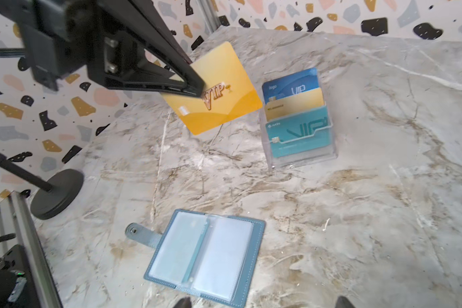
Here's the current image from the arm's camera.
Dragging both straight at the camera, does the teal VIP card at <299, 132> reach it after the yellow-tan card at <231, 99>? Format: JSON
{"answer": "yes"}

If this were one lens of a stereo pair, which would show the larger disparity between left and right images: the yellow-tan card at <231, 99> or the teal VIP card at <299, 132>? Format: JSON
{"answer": "the yellow-tan card"}

